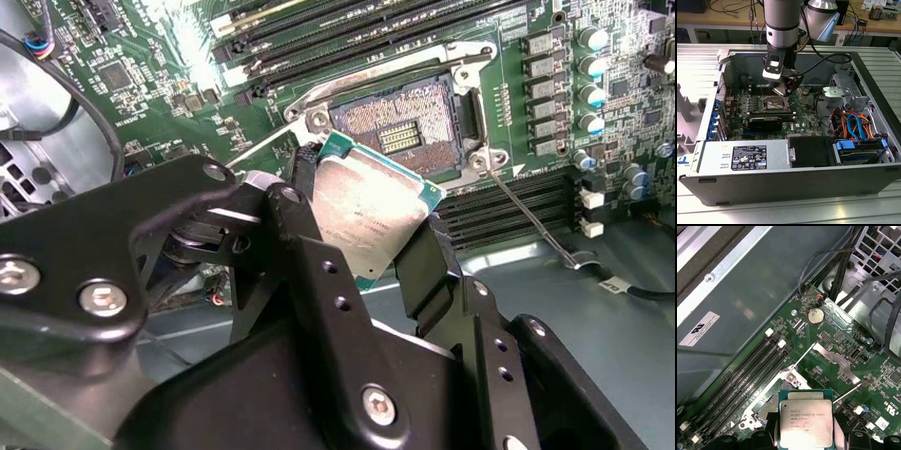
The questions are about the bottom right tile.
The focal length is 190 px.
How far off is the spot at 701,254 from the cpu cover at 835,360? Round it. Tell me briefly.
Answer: Just about 7 inches.
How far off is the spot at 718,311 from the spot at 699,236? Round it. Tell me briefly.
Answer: Just about 8 inches.
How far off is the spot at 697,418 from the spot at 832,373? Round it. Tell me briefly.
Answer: Just about 7 inches.
